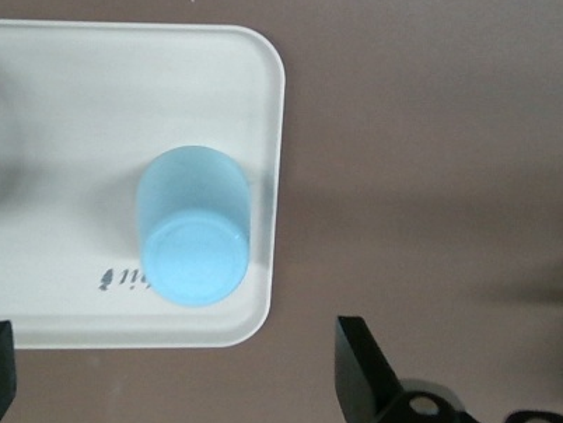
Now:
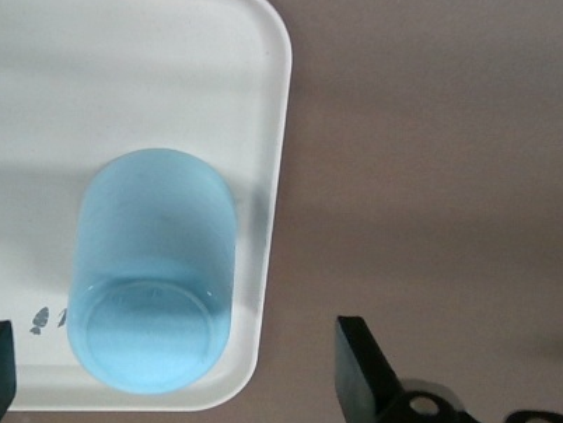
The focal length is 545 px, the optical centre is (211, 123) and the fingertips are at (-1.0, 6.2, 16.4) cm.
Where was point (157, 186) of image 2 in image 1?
[192, 168]
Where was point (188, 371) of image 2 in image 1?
[222, 287]
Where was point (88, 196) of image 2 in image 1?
[143, 180]
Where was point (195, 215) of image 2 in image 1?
[220, 186]
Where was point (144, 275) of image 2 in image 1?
[189, 220]
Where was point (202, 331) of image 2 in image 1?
[230, 254]
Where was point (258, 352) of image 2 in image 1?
[270, 300]
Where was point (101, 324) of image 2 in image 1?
[163, 255]
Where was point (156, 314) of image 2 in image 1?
[199, 245]
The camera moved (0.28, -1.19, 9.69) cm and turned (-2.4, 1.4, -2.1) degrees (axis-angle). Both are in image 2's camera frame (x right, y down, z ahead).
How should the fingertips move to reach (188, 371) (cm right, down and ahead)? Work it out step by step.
Same point in image 1: (222, 287)
Lens distortion: small
Corrected for the turn = (222, 287) rotated by (2.4, -1.4, 2.1) degrees = (203, 262)
Disparity in y = 262 - 371 = -109 px
Pixels from centre = 262 - 123 = 139 px
Depth = (focal length * move down - pixels from centre * move ahead) / disparity = (545 * (-1.19) - 139 * 9.69) / (-109) = (-648.55 - 1346.91) / (-109) = -1995.46 / (-109) = 18.3 cm
Right of the camera = (x - centre x) * depth / focal length = (188 - 211) * 18.3 / 545 = -0.8 cm
Down from the camera = (y - centre y) * depth / focal length = (371 - 123) * 18.3 / 545 = 8.3 cm
Offset = (right, down, depth) - fingertips = (-0.8, 8.3, 18.3) - (-1.0, 6.2, 16.4) = (0.2, 2.1, 1.9) cm
Would the fingertips close on that exact spot? no
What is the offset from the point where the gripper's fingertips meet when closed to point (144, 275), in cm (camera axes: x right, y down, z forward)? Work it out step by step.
Same point in image 1: (189, 220)
Lens distortion: small
Corrected for the turn = (189, 220) rotated by (2.4, -1.4, 2.1) degrees = (173, 196)
Disparity in y = 196 - 275 = -79 px
Pixels from centre = 196 - 123 = 73 px
Depth = (focal length * move down - pixels from centre * move ahead) / disparity = (545 * (-1.19) - 73 * 9.69) / (-79) = (-648.55 - 707.37) / (-79) = -1355.92 / (-79) = 17.2 cm
Right of the camera = (x - centre x) * depth / focal length = (144 - 211) * 17.2 / 545 = -2.1 cm
Down from the camera = (y - centre y) * depth / focal length = (275 - 123) * 17.2 / 545 = 4.8 cm
Offset = (right, down, depth) - fingertips = (-2.1, 4.8, 17.2) - (-1.0, 6.2, 16.4) = (-1.1, -1.4, 0.8) cm
Would the fingertips close on that exact spot? maybe
